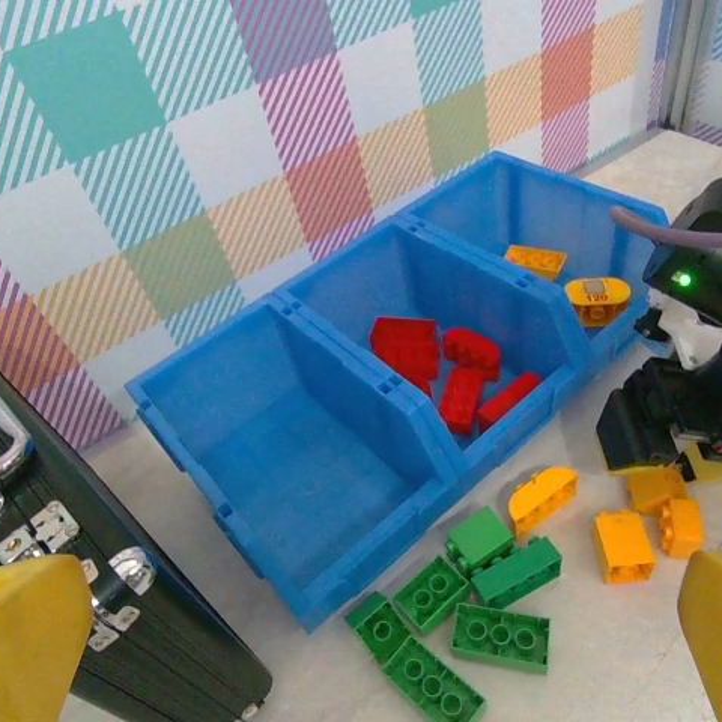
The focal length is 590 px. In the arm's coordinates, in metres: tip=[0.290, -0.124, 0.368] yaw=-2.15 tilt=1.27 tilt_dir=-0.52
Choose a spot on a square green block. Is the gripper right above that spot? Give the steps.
Square green block: pixel (482, 537)
Where the gripper would land: below the picture
Error right in the picture ≈ 0.021 m
Error up in the picture ≈ 0.181 m
Picture right, in the arm's axes = (cos(yaw), sin(yaw)) = (cos(-2.15), sin(-2.15)) = (-0.547, -0.837)
Picture up, in the arm's axes = (-sin(yaw), cos(yaw)) = (0.837, -0.547)
Move = error right · picture right + error up · picture up = 0.021 · (-0.547, -0.837) + 0.181 · (0.837, -0.547) = (0.140, -0.117) m
New position = tip + move = (0.290, -0.124) + (0.140, -0.117) = (0.430, -0.241) m
Distance to move = √(0.140² + (-0.117)²) = 0.182 m
Lined up (within 0.02 m)? 0.182 ≥ 0.02, so no
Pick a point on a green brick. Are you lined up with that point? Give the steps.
Green brick: pixel (512, 640)
Where the gripper would land: below the picture
Error right in the picture ≈ 0.032 m
Error up in the picture ≈ 0.114 m
Picture right, in the arm's axes = (cos(yaw), sin(yaw)) = (cos(-2.15), sin(-2.15)) = (-0.547, -0.837)
Picture up, in the arm's axes = (-sin(yaw), cos(yaw)) = (0.837, -0.547)
Move = error right · picture right + error up · picture up = 0.032 · (-0.547, -0.837) + 0.114 · (0.837, -0.547) = (0.078, -0.089) m
New position = tip + move = (0.290, -0.124) + (0.078, -0.089) = (0.368, -0.213) m
Distance to move = √(0.078² + (-0.089)²) = 0.118 m
Lined up (within 0.02 m)? 0.118 ≥ 0.02, so no
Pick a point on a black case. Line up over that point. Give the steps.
Black case: pixel (167, 661)
Where the gripper would land: below the picture
Error right in the picture ≈ -0.146 m
Error up in the picture ≈ 0.067 m
Picture right, in the arm's axes = (cos(yaw), sin(yaw)) = (cos(-2.15), sin(-2.15)) = (-0.547, -0.837)
Picture up, in the arm's axes = (-sin(yaw), cos(yaw)) = (0.837, -0.547)
Move = error right · picture right + error up · picture up = -0.146 · (-0.547, -0.837) + 0.067 · (0.837, -0.547) = (0.136, 0.086) m
New position = tip + move = (0.290, -0.124) + (0.136, 0.086) = (0.426, -0.038) m
Distance to move = √(0.136² + 0.086²) = 0.161 m
Lined up already (within 0.02 m)? 0.161 ≥ 0.02, so no
